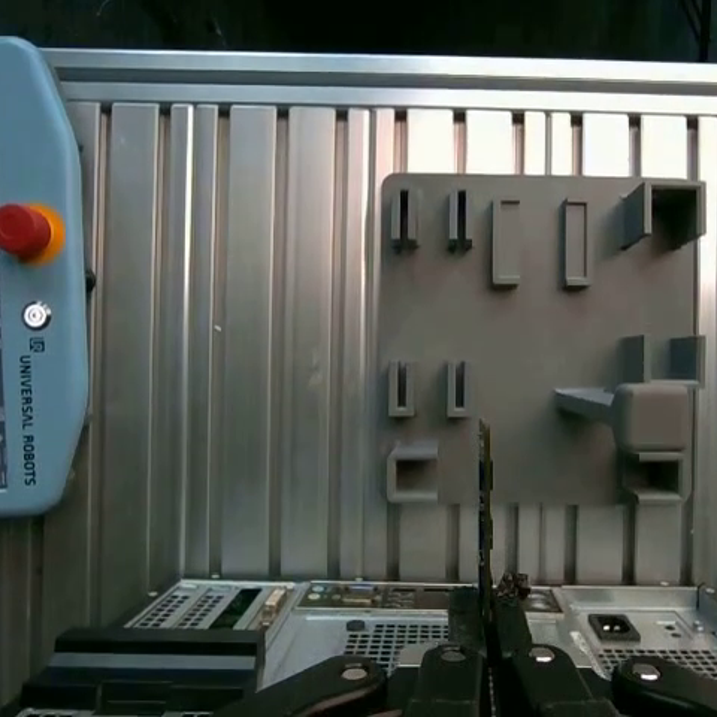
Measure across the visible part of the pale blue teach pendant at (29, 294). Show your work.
True span ≈ 28.7 cm
Edge pixels: (29, 44), (29, 514)
Span in the image = 514 - 44 = 470 px
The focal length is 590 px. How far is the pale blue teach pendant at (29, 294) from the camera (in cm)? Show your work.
Depth = focal length × true span / span in the image = 590 × 28.7 / 470 = 36.0 cm
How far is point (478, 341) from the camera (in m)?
0.389
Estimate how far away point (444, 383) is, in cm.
38.8
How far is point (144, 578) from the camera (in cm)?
39.0
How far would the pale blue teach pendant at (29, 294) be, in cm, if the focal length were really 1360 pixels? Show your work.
Depth = focal length × true span / span in the image = 1360 × 28.7 / 470 = 83.0 cm
